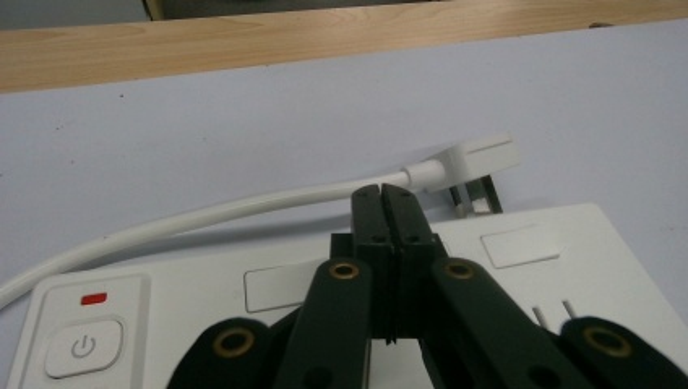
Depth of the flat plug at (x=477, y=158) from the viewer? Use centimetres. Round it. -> Somewhere near 15 centimetres.
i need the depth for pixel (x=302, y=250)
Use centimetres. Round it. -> It's roughly 12 centimetres from the lens.
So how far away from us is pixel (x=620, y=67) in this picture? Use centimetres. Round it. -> Somewhere near 27 centimetres.
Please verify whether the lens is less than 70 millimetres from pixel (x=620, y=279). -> no
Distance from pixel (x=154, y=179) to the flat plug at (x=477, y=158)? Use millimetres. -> About 146 millimetres apart.
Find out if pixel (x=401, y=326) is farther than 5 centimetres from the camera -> yes
